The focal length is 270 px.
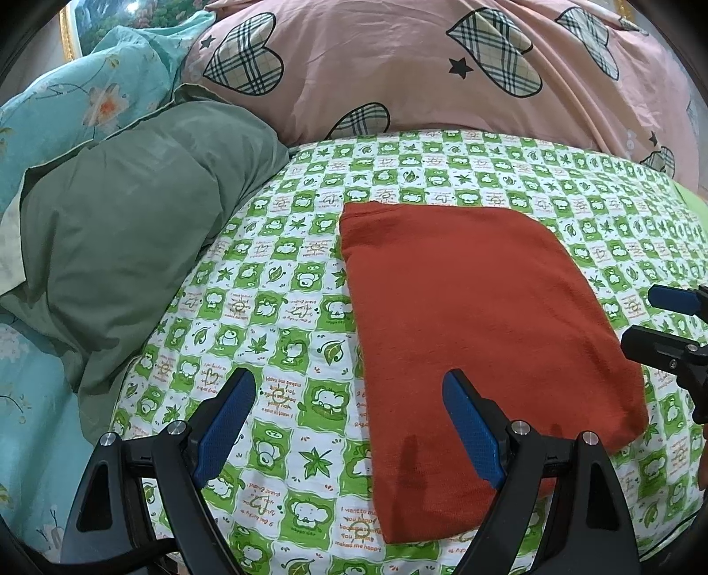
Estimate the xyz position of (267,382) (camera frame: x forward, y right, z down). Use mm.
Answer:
(231, -73, 77)

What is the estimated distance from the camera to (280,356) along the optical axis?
247 millimetres

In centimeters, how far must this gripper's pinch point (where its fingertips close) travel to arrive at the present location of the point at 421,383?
6.7

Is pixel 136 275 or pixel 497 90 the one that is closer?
pixel 136 275

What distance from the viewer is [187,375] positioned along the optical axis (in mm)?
248

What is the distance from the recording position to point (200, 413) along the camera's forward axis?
0.252ft

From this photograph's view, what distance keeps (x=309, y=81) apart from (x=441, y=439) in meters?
0.568

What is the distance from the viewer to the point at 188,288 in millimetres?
332

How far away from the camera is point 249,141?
0.422 metres

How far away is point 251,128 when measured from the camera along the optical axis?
0.432 m

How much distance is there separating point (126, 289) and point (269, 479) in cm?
27.4

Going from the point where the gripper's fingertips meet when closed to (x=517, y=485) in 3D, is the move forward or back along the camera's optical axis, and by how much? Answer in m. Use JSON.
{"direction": "back", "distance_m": 0.084}

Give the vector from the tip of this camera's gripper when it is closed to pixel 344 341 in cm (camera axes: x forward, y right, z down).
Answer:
(11.5, -0.3, 0.5)

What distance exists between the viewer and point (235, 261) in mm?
348

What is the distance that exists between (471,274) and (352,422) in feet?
0.521

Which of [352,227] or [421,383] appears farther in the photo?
[352,227]

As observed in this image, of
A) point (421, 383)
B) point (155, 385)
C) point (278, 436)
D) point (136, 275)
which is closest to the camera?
point (421, 383)

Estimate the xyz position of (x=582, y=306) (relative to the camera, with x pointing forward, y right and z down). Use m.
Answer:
(0.174, 0.206, 0.008)

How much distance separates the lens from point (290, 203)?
0.397 meters

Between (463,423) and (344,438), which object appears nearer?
(463,423)

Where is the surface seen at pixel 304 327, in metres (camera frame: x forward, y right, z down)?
(0.262, -0.043, 0.029)

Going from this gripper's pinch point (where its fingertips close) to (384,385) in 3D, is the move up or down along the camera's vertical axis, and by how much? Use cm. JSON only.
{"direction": "down", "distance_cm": 2.5}

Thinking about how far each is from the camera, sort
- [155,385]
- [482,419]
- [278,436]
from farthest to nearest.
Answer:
[155,385]
[278,436]
[482,419]

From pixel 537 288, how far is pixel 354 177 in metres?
0.308

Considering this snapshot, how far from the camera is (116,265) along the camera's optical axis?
241 mm

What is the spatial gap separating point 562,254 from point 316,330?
26.1 centimetres

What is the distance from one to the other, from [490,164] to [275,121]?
427 millimetres
